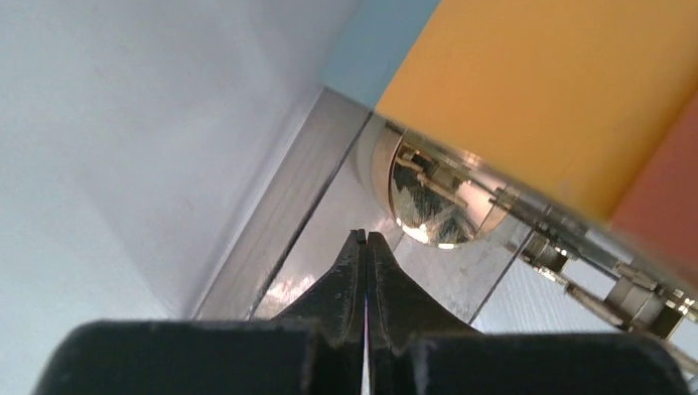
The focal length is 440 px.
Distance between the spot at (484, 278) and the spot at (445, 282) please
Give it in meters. 0.024 m
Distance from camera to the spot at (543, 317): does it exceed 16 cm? yes
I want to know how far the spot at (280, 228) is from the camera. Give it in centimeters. 19.6 cm
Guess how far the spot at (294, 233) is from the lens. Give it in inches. 7.8 in
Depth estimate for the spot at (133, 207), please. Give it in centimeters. 17.6 cm
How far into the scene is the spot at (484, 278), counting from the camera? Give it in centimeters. 23.9 cm
